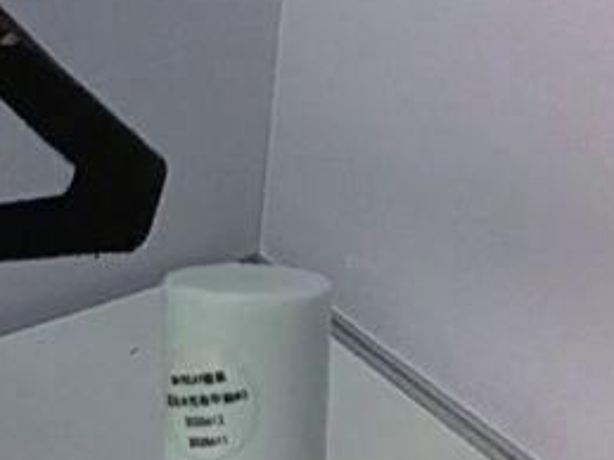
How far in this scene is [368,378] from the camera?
2.737 ft

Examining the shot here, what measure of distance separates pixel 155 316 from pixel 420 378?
0.30 metres

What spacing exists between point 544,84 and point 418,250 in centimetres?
23.4

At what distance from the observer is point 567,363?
716 mm

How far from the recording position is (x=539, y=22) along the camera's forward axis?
65.8 cm

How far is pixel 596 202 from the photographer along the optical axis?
2.158 ft

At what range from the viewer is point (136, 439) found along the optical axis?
71.6 cm

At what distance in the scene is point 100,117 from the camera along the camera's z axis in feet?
0.41

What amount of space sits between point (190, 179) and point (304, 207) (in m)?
0.14

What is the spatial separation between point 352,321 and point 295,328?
0.87m

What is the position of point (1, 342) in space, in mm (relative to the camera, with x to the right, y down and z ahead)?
(-320, 119, 811)

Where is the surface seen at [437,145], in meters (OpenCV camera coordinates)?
(0.126, -0.081, 0.781)

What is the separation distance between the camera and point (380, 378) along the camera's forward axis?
0.83m

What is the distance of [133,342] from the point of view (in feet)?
2.76

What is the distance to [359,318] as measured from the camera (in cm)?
93.3

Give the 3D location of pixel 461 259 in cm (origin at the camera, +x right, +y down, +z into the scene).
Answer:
(15.1, 2.9, 79.1)

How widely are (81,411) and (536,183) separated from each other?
46.6 cm
